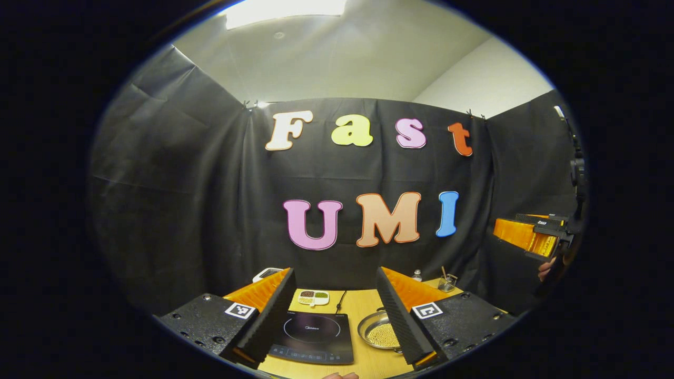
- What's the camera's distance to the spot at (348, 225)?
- 0.811 meters.
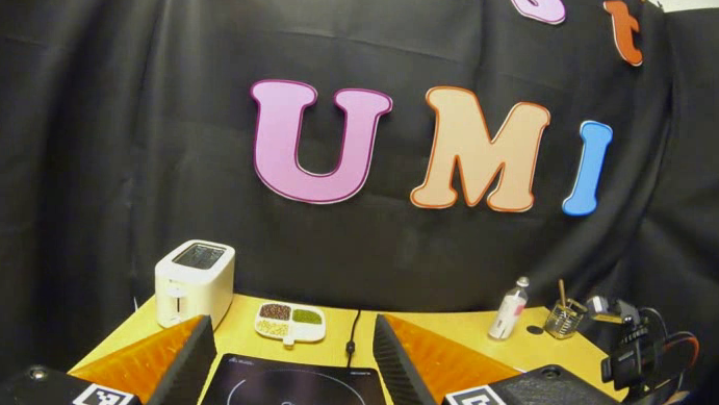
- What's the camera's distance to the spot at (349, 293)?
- 0.812 meters.
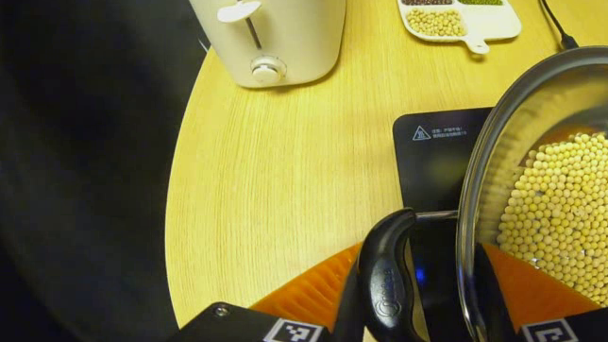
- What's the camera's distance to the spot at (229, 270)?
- 0.249 meters.
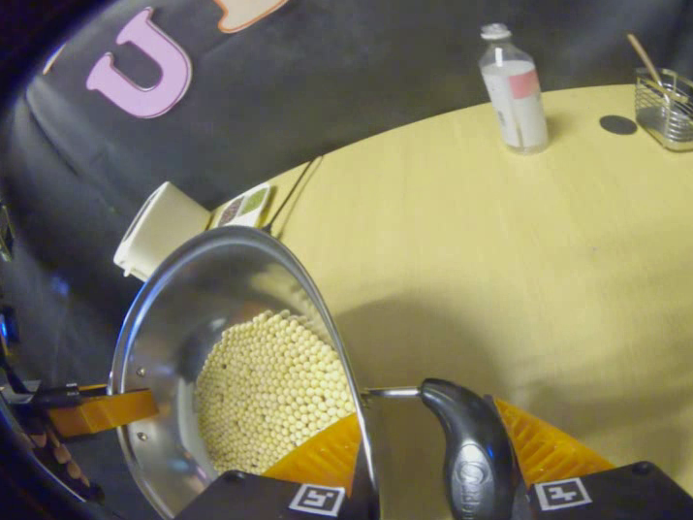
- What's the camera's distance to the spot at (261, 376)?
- 0.207 meters.
